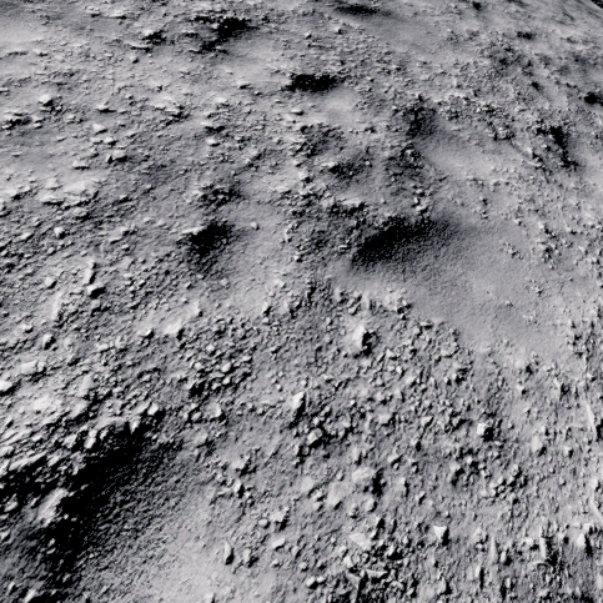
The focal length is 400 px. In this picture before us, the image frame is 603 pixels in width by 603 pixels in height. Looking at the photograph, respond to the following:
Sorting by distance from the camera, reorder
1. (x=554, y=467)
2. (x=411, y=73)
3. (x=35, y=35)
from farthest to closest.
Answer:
1. (x=411, y=73)
2. (x=35, y=35)
3. (x=554, y=467)

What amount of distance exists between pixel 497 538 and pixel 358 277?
1.55m

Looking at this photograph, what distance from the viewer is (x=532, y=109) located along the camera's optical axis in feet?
16.6

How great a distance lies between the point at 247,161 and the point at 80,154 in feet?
3.56

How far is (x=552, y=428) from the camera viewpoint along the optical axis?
2471 millimetres

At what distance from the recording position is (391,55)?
4.65 meters

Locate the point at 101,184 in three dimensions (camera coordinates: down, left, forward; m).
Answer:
(-0.72, 1.22, 2.41)

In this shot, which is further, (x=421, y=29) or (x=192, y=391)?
(x=421, y=29)

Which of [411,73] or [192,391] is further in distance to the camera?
[411,73]

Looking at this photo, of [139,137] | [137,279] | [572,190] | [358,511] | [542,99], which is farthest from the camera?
[542,99]

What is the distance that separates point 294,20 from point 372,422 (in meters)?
4.47

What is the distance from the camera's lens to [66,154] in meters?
2.45

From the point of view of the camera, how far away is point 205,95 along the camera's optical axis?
3.13 meters

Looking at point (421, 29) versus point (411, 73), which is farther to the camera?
point (421, 29)

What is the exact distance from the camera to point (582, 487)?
2.32 metres

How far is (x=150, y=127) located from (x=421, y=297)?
224cm

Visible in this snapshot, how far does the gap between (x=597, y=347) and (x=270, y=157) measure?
9.26 ft

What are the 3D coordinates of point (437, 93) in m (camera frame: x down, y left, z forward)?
(-2.45, -1.59, 4.46)

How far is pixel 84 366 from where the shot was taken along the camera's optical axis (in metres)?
1.87

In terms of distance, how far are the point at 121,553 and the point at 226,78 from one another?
338cm

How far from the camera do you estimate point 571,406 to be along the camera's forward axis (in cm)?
260

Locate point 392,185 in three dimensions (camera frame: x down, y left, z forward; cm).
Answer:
(-98, -76, 325)

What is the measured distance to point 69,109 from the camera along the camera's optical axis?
2.65 meters
